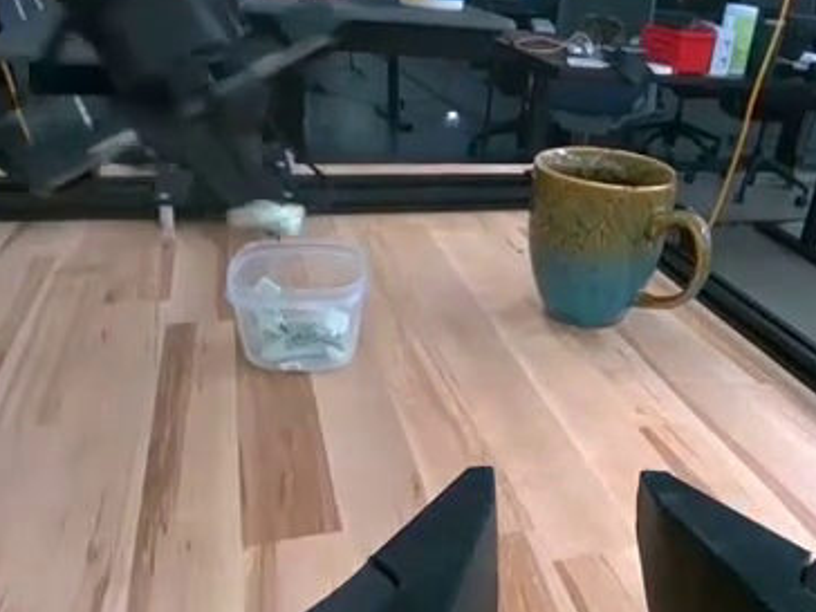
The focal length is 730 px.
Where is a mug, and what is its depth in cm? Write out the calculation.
Pixel: (608, 216)
Edges: (530, 237), (709, 237)
Apparent size = 709 − 530 = 179 px
True size ≈ 12.2 cm
Distance from the camera = focal length × true size ÷ apparent size = 730 × 12.2 ÷ 179 = 49.8 cm
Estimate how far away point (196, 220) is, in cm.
66.1
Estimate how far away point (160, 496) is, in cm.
34.3
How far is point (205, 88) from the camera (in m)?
0.358
